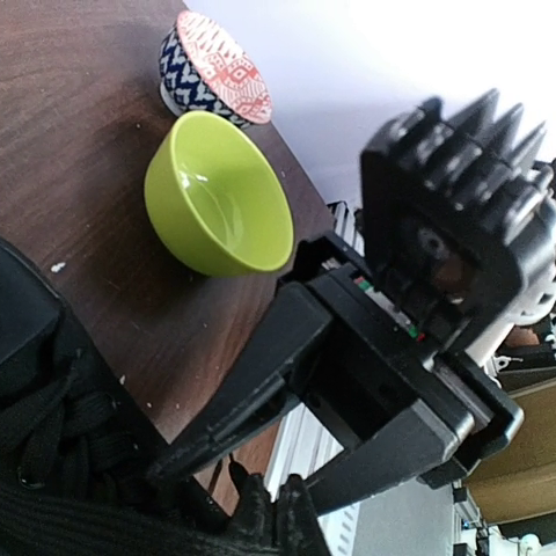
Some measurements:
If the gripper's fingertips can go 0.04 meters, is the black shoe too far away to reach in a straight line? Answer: Yes.
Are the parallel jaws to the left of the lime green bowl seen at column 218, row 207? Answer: No.
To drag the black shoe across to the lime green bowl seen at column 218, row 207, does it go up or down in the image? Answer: Up.
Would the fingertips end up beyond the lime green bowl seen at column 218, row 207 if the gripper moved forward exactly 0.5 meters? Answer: Yes.
